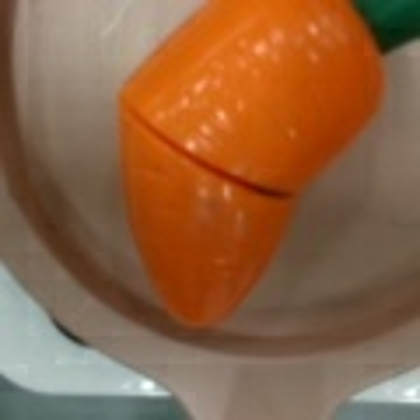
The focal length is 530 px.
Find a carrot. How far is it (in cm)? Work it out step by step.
Pixel: (225, 127)
Opposite edges: (138, 73), (302, 187)
Apparent span = √((302 - 138)² + (187 - 73)²) = 200 px
Actual span ≈ 3.2 cm
Depth = focal length × actual span / apparent span = 530 × 3.2 / 200 = 8.5 cm
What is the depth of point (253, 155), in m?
0.08
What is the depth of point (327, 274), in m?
0.12
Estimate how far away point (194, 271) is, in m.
0.09
